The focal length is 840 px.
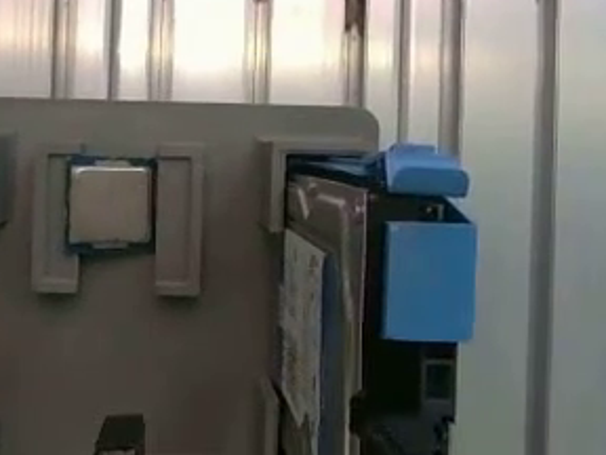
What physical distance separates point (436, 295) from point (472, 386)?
0.18 m

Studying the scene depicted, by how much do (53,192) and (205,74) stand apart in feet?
0.25

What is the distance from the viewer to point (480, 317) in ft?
1.19

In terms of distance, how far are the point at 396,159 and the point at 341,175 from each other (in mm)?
36

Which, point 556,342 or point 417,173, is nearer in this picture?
point 417,173

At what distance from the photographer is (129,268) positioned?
0.33 meters

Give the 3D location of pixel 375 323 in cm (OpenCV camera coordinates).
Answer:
(1.6, 2.1, 19.4)

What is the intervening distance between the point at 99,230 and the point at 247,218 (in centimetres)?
5.8

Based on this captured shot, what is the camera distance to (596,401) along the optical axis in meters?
0.37

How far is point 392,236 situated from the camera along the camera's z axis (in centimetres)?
18.7

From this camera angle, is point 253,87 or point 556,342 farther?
point 556,342

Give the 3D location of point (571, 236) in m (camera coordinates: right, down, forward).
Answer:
(0.110, 0.003, 0.363)

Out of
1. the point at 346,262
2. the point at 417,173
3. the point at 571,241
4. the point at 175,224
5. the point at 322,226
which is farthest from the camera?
the point at 571,241

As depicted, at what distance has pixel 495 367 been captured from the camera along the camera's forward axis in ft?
1.19

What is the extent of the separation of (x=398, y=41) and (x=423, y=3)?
0.061 feet

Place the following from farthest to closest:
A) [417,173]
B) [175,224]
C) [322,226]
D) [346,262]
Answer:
[175,224] > [322,226] > [346,262] > [417,173]

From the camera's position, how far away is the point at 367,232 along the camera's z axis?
0.19 meters

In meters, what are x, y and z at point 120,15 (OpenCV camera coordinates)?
(-0.074, -0.086, 0.329)

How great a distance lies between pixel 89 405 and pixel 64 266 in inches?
2.28

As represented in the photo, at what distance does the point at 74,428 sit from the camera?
334 mm

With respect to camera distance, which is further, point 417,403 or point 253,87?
point 253,87

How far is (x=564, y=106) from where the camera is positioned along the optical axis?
357 millimetres

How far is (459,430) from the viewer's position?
0.36m
